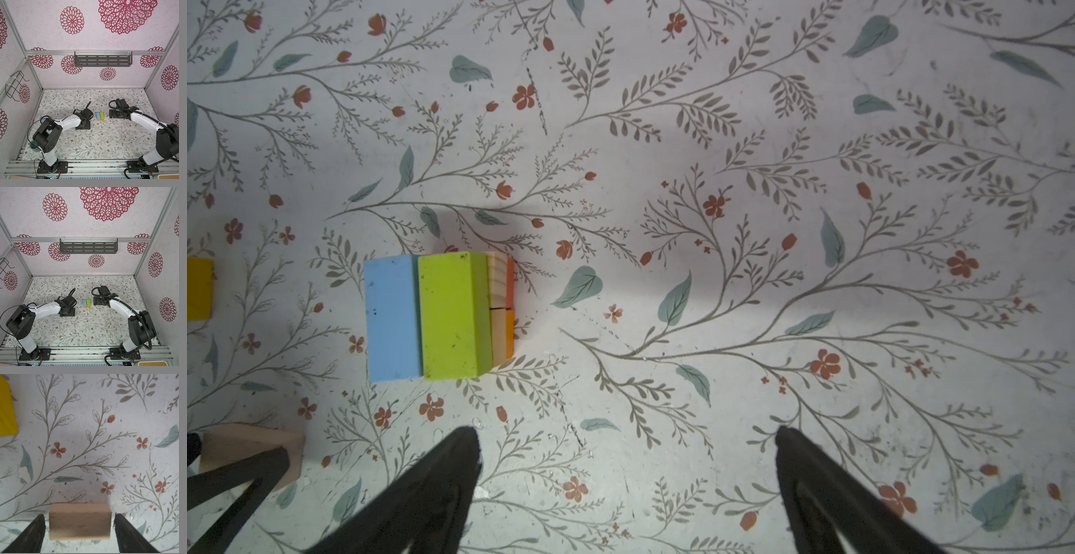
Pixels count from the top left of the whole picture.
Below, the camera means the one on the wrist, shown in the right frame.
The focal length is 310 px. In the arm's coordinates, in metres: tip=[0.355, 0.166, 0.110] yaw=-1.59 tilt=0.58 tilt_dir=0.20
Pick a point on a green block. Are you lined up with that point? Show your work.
Green block: at (452, 316)
Going straight down, the gripper lands at: (646, 375)
Gap right in the image: about -0.095 m
Gap up in the image: about 0.035 m
Image right, in the arm's axes = (cos(yaw), sin(yaw)) = (cos(-1.59), sin(-1.59)) = (-0.019, -1.000)
Image up, in the arm's axes = (-sin(yaw), cos(yaw)) = (1.000, -0.019)
Move = gap right * image right + gap up * image up = -0.095 * (-0.019, -1.000) + 0.035 * (1.000, -0.019) = (0.037, 0.094) m
Goal = tip + move = (0.355, 0.166) + (0.037, 0.094) = (0.392, 0.260) m
Length of the move = sqrt(0.037^2 + 0.094^2) = 0.101 m
Lined up (within 0.02 m)? 0.101 >= 0.02, so no
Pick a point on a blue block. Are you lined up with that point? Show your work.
Blue block: at (391, 316)
Going straight down, the gripper lands at: (646, 375)
Gap right in the image: about -0.129 m
Gap up in the image: about 0.036 m
Image right, in the arm's axes = (cos(yaw), sin(yaw)) = (cos(-1.59), sin(-1.59)) = (-0.019, -1.000)
Image up, in the arm's axes = (-sin(yaw), cos(yaw)) = (1.000, -0.019)
Move = gap right * image right + gap up * image up = -0.129 * (-0.019, -1.000) + 0.036 * (1.000, -0.019) = (0.038, 0.128) m
Goal = tip + move = (0.355, 0.166) + (0.038, 0.128) = (0.393, 0.294) m
Length of the move = sqrt(0.038^2 + 0.128^2) = 0.134 m
Lined up (within 0.02 m)? 0.134 >= 0.02, so no
